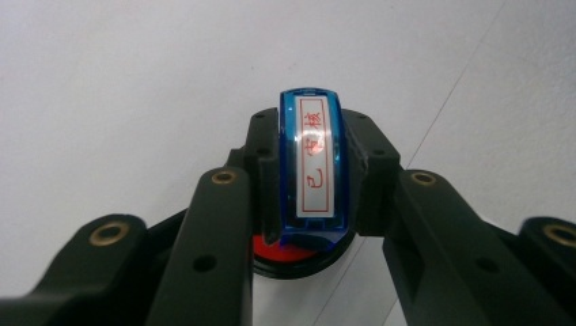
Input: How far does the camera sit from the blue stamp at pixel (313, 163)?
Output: 0.098 m
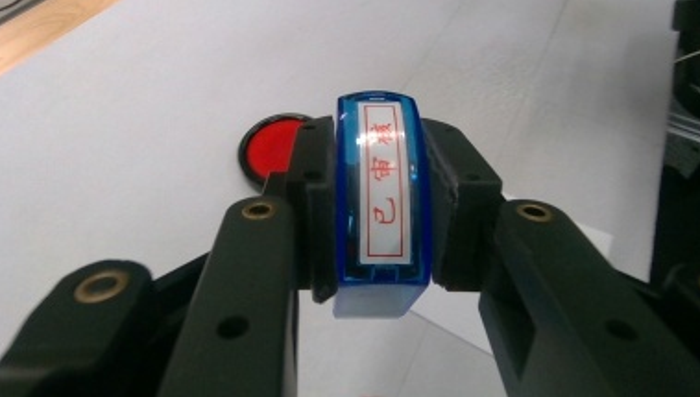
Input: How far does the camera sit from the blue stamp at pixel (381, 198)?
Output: 0.098 m
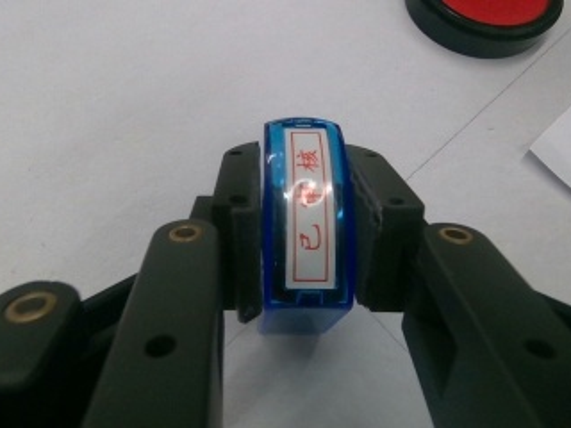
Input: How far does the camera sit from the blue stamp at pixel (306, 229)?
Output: 0.096 m
